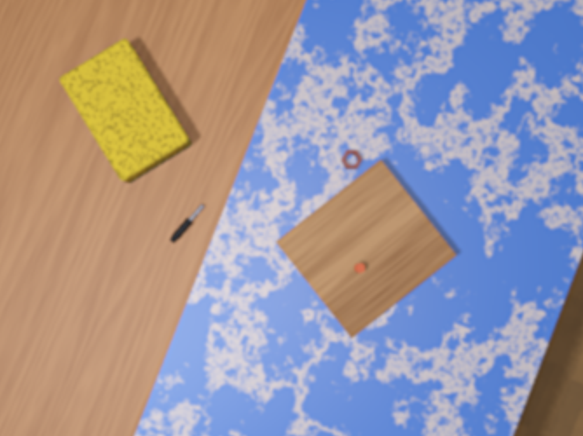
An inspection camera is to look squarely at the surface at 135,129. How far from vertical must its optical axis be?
approx. 0 deg
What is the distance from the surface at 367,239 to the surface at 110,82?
approx. 26 cm
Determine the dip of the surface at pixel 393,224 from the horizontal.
approx. 0 deg
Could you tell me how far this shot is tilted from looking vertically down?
approx. 2 deg
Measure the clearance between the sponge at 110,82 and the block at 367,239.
approx. 11 cm
